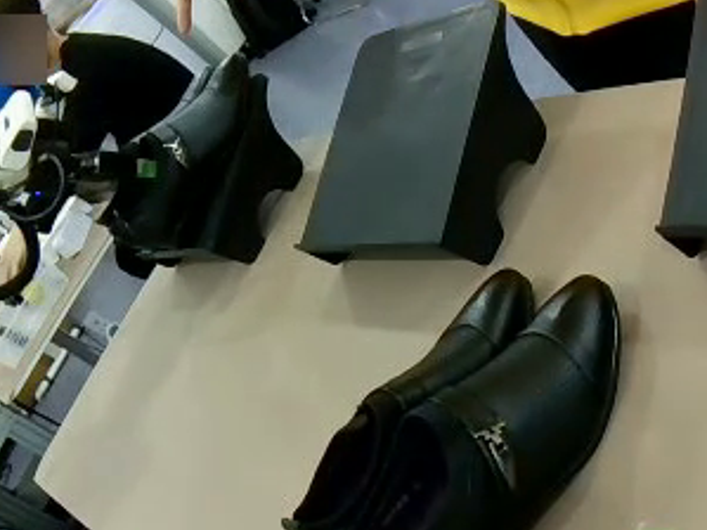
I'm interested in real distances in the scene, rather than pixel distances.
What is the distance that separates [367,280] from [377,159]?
0.406 feet

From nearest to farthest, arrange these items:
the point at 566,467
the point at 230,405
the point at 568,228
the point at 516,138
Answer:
the point at 566,467
the point at 568,228
the point at 516,138
the point at 230,405

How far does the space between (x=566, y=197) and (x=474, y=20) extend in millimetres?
189

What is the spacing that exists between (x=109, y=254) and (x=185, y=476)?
130.3cm

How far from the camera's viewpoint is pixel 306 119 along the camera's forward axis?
353.7 cm

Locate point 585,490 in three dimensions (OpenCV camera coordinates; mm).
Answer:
(153, 147, 535)

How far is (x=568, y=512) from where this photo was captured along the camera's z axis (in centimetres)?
53.5

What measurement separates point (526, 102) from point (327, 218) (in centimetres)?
22.5

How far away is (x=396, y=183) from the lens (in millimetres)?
781

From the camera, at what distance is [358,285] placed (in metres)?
0.87

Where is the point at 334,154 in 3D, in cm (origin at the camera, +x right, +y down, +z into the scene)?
(-1.9, -11.3, 87.7)

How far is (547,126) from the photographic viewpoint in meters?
0.80

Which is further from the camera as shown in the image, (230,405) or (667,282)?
(230,405)

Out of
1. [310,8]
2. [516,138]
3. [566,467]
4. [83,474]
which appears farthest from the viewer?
[310,8]

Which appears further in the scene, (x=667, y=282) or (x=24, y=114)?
(x=24, y=114)

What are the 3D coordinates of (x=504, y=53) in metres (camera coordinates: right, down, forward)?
(0.137, -0.193, 0.756)

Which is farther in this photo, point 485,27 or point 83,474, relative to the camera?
point 83,474

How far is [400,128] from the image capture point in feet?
2.65

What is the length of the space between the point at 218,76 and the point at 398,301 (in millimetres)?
456

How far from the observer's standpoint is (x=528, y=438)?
0.53 meters

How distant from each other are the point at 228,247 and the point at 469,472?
0.60 metres

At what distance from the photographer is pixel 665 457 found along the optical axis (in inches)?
20.01

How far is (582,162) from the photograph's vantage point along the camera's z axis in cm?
73.8
